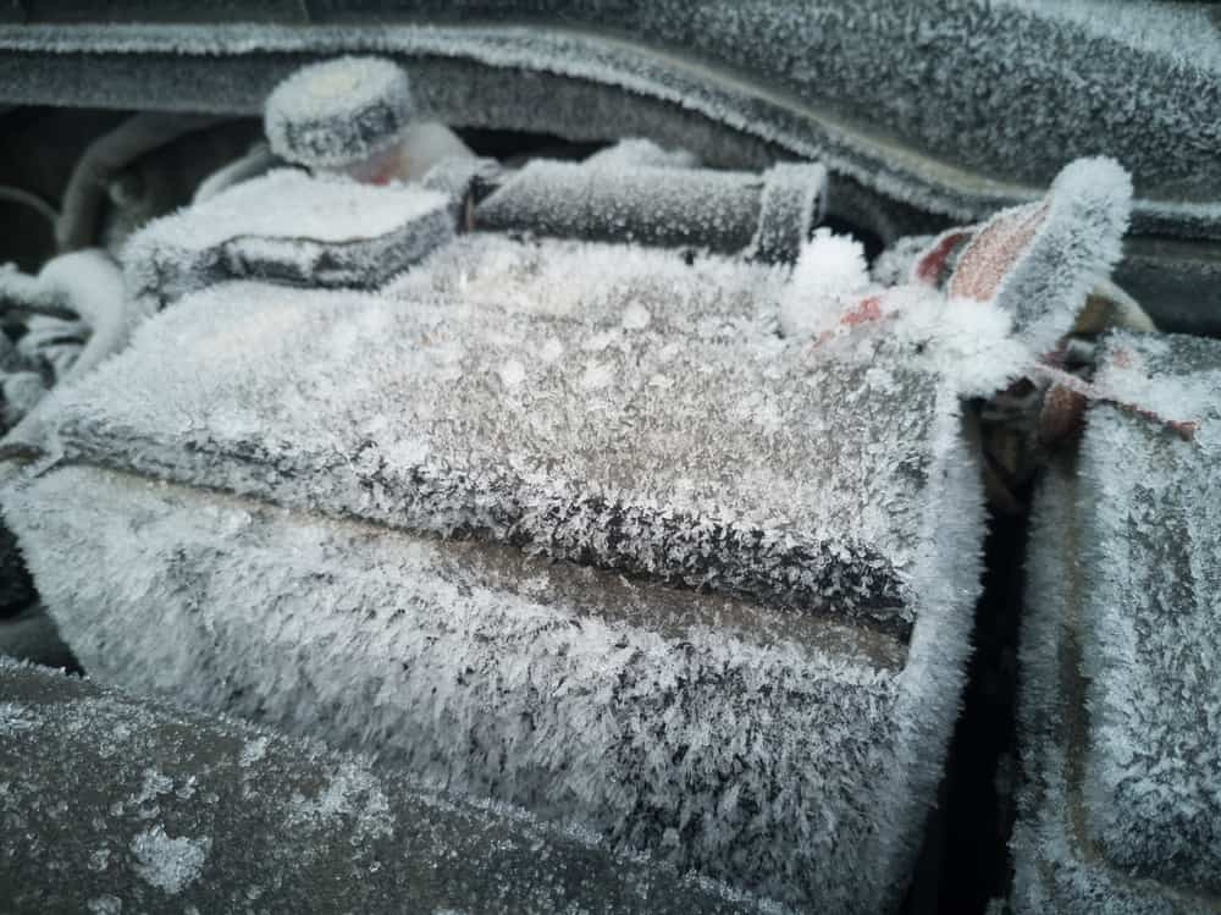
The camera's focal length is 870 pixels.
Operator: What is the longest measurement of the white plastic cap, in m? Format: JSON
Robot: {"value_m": 0.060}
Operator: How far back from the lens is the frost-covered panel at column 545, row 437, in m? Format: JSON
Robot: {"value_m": 0.225}
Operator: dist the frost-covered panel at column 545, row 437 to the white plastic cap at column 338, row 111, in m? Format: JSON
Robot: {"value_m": 0.194}
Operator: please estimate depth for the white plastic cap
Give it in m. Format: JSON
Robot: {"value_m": 0.339}
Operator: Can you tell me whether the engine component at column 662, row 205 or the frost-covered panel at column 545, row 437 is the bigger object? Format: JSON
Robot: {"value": "frost-covered panel"}
